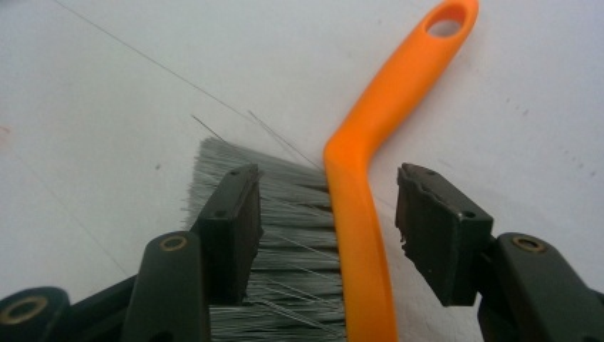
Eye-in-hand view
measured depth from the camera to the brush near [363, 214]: 11.1 centimetres
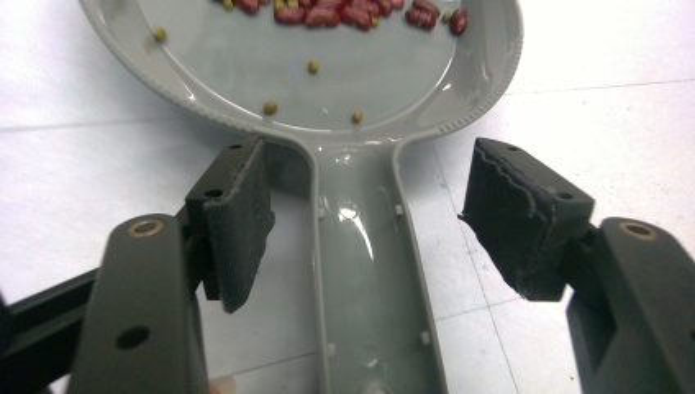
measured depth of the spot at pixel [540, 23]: 20.3 centimetres
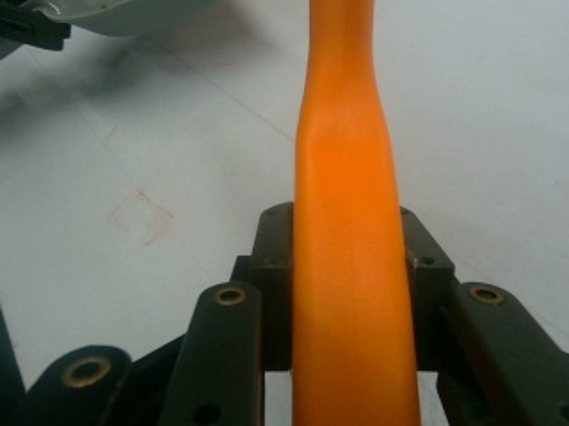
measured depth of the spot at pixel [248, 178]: 23.7 centimetres
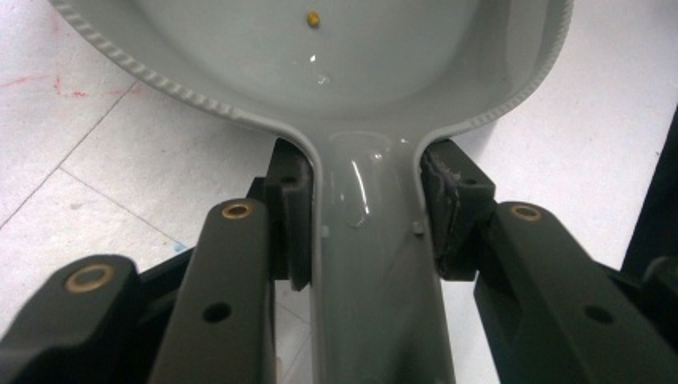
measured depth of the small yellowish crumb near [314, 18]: 11.9 centimetres
